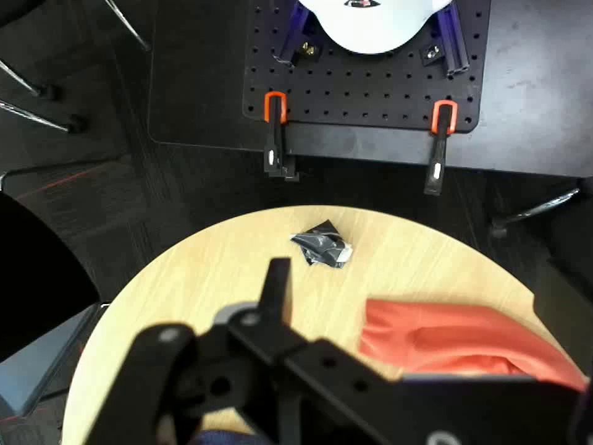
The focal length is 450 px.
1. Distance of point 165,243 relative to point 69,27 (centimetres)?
78.7 centimetres
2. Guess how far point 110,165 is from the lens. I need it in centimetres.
156.7 centimetres
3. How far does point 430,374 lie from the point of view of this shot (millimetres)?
661 millimetres
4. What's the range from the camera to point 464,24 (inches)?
21.6 inches
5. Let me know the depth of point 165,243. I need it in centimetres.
155.4 centimetres
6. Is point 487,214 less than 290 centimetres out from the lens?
yes
